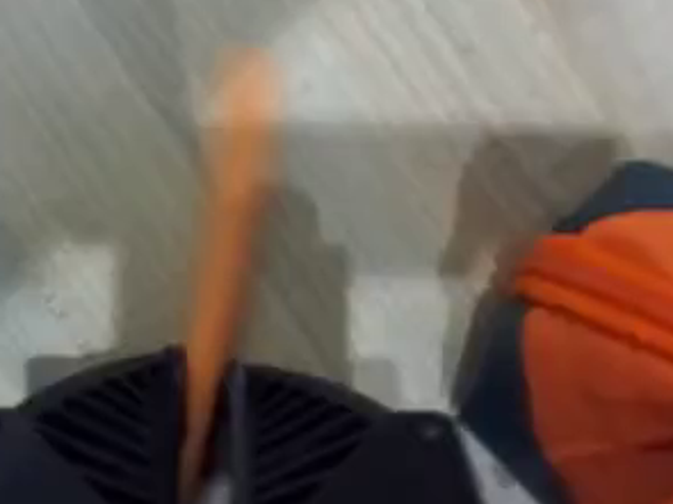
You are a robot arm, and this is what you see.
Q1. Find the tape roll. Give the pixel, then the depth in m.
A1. I don't see the tape roll anywhere in the frame.

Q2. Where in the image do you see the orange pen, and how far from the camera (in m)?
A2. (x=233, y=199), 0.205 m

